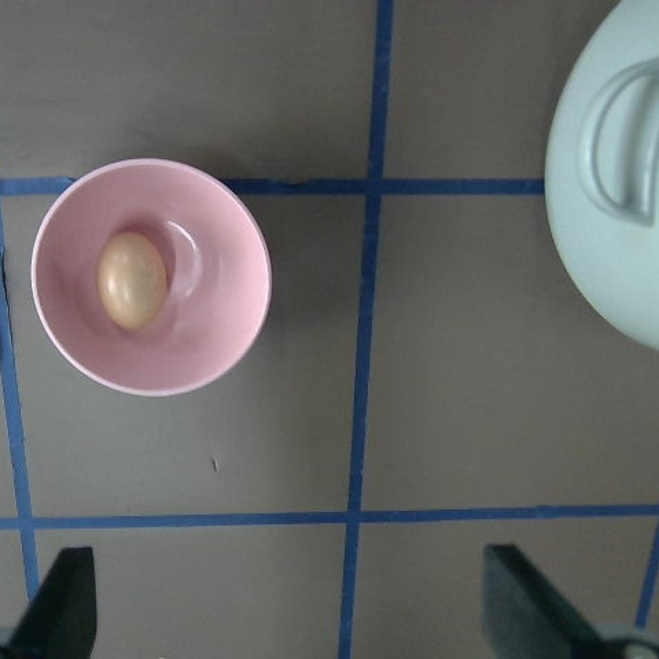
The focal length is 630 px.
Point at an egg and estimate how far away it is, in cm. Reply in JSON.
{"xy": [132, 278], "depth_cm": 37.3}
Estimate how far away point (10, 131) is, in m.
0.381
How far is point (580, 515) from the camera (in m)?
0.475
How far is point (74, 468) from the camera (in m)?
0.449
